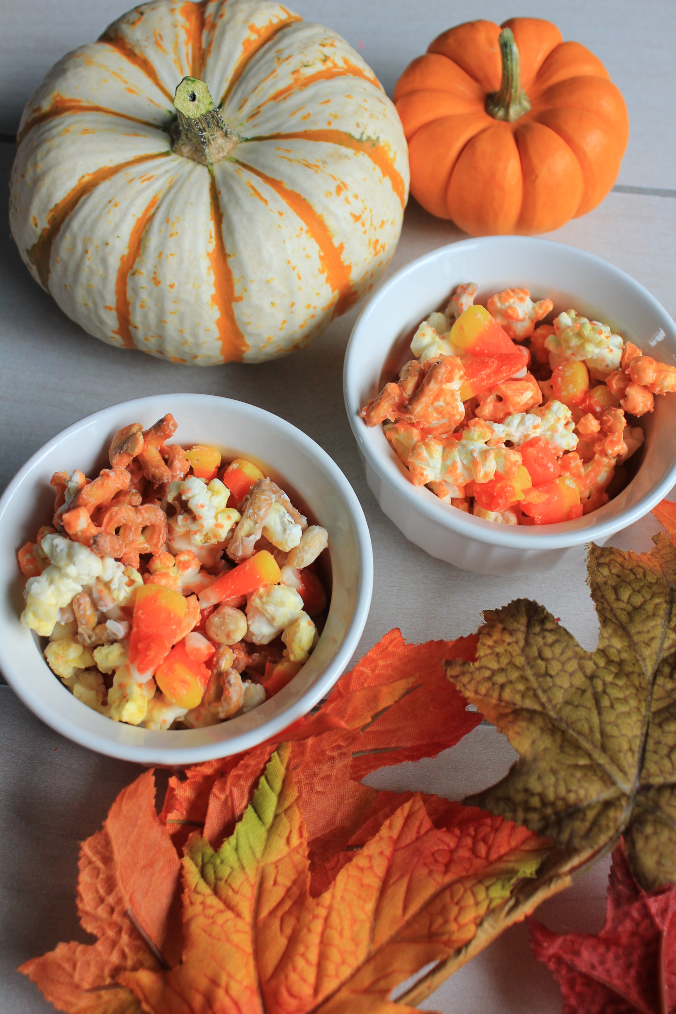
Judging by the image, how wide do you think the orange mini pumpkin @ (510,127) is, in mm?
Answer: Probably around 77 millimetres.
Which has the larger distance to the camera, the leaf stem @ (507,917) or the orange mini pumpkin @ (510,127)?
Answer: The farther one is the orange mini pumpkin.
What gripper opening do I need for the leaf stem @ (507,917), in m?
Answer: I'd say 0.005 metres.
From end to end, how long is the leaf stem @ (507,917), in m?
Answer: Around 0.062 metres, longest side.
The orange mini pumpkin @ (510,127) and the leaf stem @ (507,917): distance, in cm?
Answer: About 24.2 centimetres, straight-line.
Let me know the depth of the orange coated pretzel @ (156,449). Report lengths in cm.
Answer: Roughly 28.8 centimetres.
